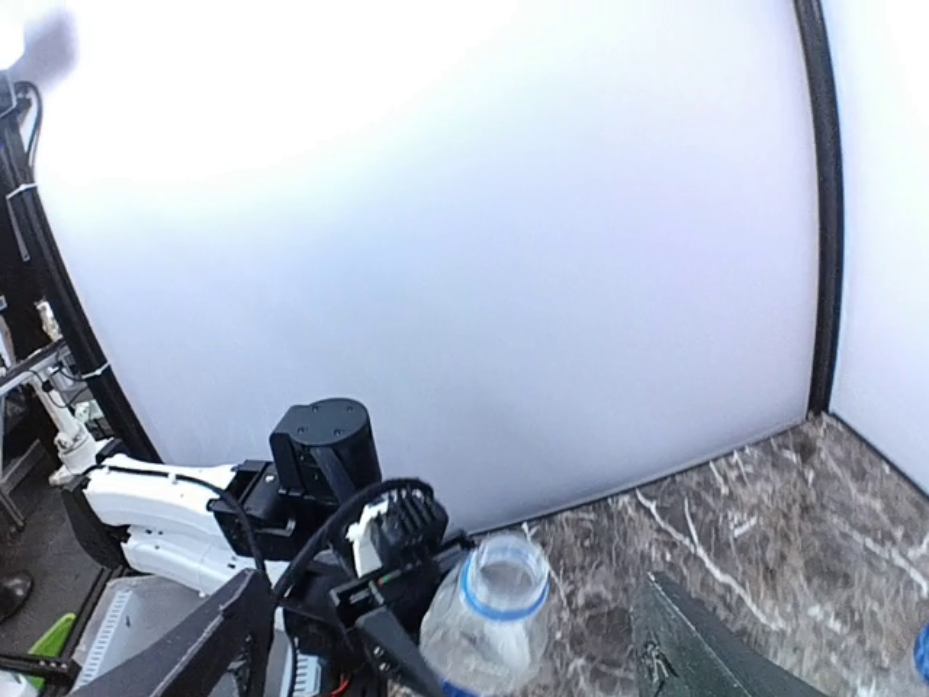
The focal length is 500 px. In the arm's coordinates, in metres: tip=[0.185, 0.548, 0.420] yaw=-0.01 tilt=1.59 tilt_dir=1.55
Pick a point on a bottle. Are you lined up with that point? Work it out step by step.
Bottle: pixel (485, 623)
Where the gripper would land, going straight down: below the picture
Error right in the picture: about -0.004 m
Error up in the picture: about 0.041 m
Picture right, in the arm's axes = (cos(yaw), sin(yaw)) = (cos(-0.01), sin(-0.01)) = (1.000, -0.010)
Picture up, in the arm's axes = (-sin(yaw), cos(yaw)) = (0.010, 1.000)
Move = error right * picture right + error up * picture up = -0.004 * (1.000, -0.010) + 0.041 * (0.010, 1.000) = (-0.004, 0.041) m
Target = tip + move = (0.185, 0.548) + (-0.004, 0.041) = (0.181, 0.589) m
Length of the move = sqrt((-0.004)^2 + 0.041^2) = 0.041 m
Lined up (within 0.02 m)? 0.041 >= 0.02, so no
